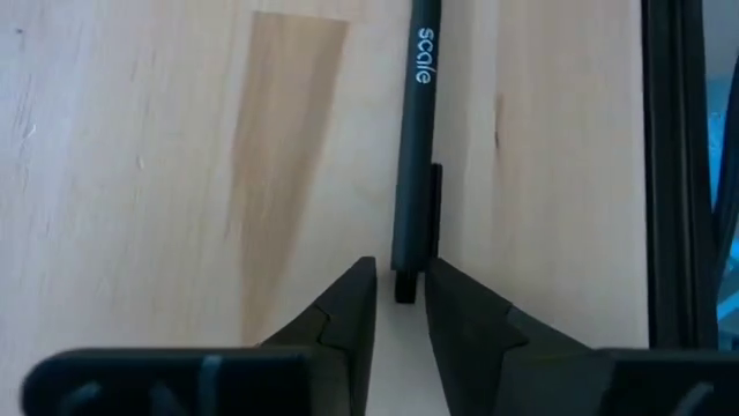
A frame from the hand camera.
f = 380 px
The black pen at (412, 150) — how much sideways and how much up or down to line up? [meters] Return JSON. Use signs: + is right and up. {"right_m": 0.002, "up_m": 0.035}
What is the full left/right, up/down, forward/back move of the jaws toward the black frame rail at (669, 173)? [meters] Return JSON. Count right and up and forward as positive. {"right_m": 0.085, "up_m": 0.026, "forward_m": 0.019}
